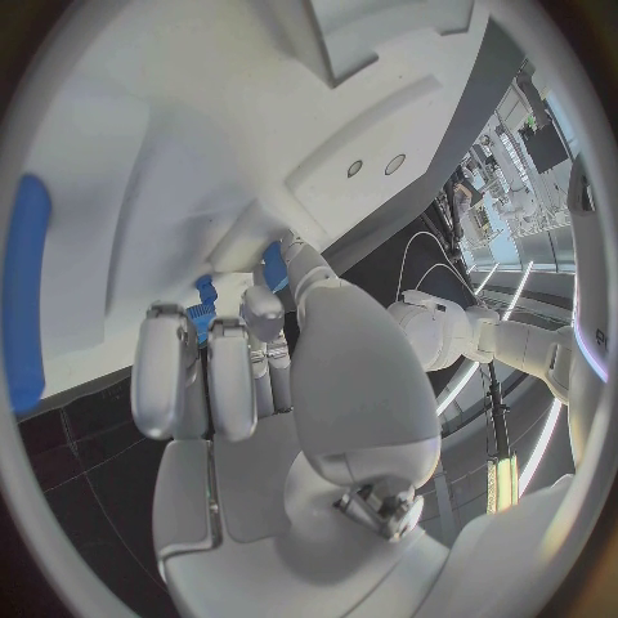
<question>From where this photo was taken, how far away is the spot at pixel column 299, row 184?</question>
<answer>About 8.9 cm.</answer>
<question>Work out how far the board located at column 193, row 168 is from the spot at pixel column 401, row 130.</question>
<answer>I get 11.9 cm.</answer>
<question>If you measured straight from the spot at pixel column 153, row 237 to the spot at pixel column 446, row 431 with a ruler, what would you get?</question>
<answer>Close to 393.4 cm.</answer>
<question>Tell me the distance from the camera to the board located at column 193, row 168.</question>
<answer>5.0 cm or so.</answer>
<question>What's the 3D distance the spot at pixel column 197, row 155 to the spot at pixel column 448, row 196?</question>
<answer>About 76.5 cm.</answer>
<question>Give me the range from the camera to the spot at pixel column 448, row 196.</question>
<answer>Estimated at 45.6 cm.</answer>
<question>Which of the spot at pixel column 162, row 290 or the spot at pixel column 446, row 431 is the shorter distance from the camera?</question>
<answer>Going with the spot at pixel column 162, row 290.</answer>
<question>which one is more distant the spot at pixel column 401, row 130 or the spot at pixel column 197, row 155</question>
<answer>I'd go with the spot at pixel column 401, row 130.</answer>
